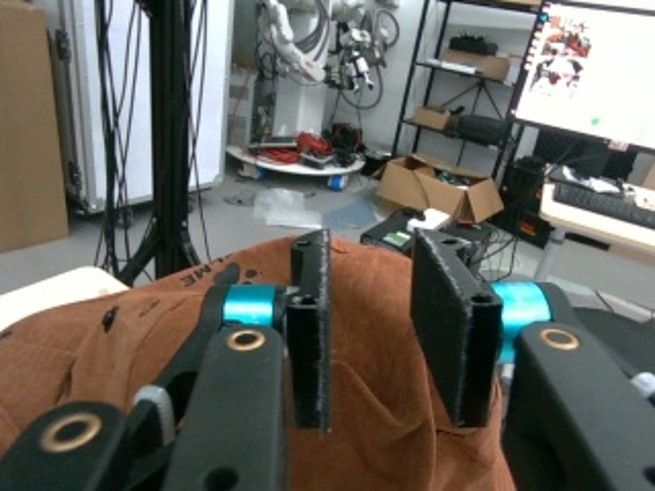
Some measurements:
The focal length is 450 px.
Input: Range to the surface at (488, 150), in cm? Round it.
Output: About 288 cm
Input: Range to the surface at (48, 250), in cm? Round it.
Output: About 177 cm
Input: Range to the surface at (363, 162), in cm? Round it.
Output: About 313 cm
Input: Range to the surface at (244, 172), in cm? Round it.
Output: About 285 cm
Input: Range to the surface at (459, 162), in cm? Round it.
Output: About 303 cm
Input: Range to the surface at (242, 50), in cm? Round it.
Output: About 288 cm
